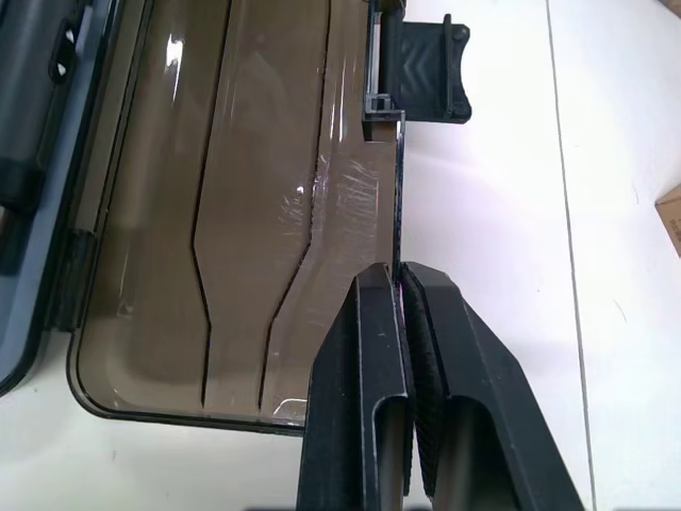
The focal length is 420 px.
The extra depth of the spot at 160,477 over the spot at 474,346 is 5.2 cm.
The distance from the camera to the spot at 123,168 is 13.1 cm.
Of the spot at 192,99 and the spot at 316,406, the one farther from the camera is the spot at 192,99.
In the real scene, the spot at 123,168 and the spot at 192,99 are separated by 3.1 cm, point to point.
The range from the camera to the spot at 117,282 is 12.4 cm.
The segment joining the spot at 117,282 and the spot at 42,364 has a length of 3.1 cm.
In the real scene, the spot at 316,406 and the spot at 474,346 are separated by 2.6 cm, point to point.
The spot at 42,364 lies at roughly 11.9 cm from the camera.
